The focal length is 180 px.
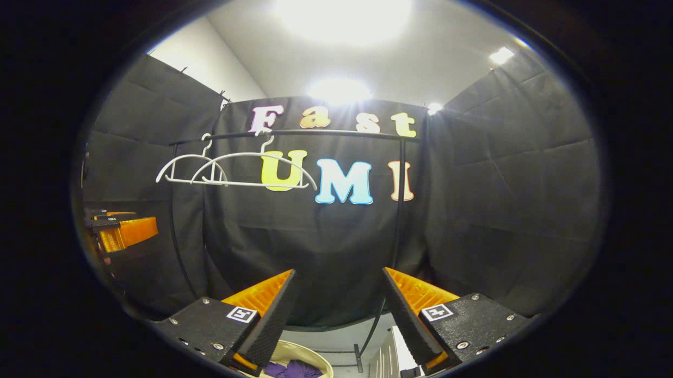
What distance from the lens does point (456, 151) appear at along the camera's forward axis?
0.803 m

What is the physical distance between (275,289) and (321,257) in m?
0.834

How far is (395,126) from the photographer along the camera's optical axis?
1173mm

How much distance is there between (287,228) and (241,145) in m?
0.774

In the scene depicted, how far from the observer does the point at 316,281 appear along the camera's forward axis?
851 mm

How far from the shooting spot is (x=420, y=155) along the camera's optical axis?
3.568 ft

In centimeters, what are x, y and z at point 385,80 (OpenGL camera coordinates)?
(75.8, 196.1, -216.2)

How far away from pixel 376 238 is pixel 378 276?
0.285 meters

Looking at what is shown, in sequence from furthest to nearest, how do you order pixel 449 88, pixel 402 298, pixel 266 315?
pixel 449 88, pixel 402 298, pixel 266 315

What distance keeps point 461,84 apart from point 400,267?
3077 mm

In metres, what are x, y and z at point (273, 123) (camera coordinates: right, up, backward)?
(-0.471, 0.560, -1.167)

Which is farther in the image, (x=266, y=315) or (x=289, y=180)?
(x=289, y=180)

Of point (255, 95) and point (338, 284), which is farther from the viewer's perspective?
point (255, 95)

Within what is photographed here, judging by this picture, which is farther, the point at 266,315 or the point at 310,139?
the point at 310,139

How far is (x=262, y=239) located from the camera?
873 mm

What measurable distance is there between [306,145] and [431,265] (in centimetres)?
116.5

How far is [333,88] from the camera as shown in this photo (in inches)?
99.56

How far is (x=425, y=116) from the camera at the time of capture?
3.889ft

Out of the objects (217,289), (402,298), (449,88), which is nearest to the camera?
(402,298)

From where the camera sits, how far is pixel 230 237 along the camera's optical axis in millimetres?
864

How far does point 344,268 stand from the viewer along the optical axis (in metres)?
0.889

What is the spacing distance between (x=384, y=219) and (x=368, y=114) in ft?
2.885

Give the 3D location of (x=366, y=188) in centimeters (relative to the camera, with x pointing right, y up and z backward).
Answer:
(17.8, 0.6, -101.0)
